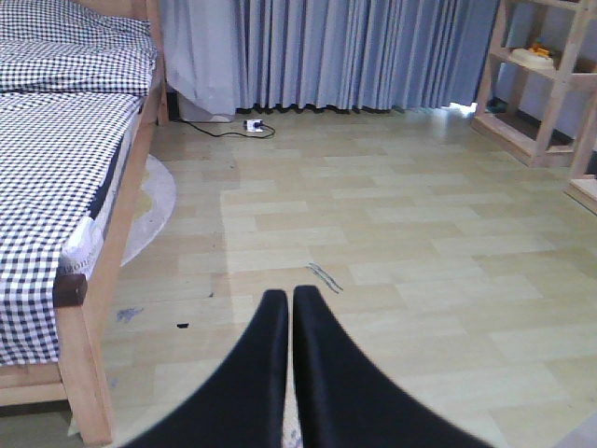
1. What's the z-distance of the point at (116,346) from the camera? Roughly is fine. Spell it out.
one hundred twenty-nine centimetres
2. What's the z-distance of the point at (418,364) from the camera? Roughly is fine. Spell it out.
one hundred thirty centimetres
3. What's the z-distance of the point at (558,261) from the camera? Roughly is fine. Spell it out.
one hundred seventy-eight centimetres
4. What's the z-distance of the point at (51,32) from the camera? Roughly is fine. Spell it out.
two hundred fourteen centimetres
